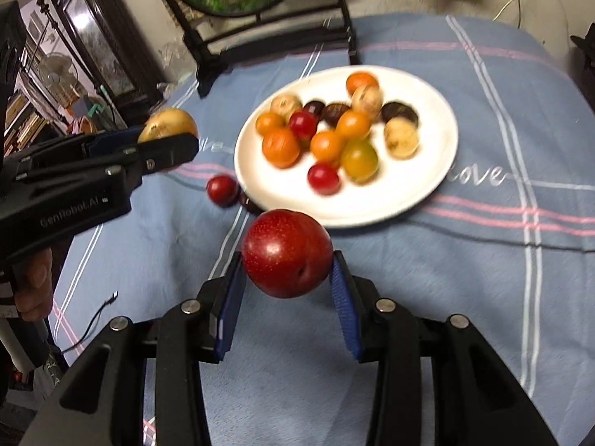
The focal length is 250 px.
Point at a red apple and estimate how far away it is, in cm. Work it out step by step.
Pixel: (287, 249)
Edges: (250, 227), (322, 281)
Size in pixels = √((322 - 250)² + (281 - 227)²) = 90 px
Physical size ≈ 3.9 cm
Depth = focal length × physical size / size in pixels = 250 × 3.9 / 90 = 10.8 cm
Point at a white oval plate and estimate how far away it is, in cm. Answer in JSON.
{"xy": [401, 184], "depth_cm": 22.8}
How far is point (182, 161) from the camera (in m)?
0.137
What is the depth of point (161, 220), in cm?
31.8
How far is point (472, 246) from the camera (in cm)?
17.4
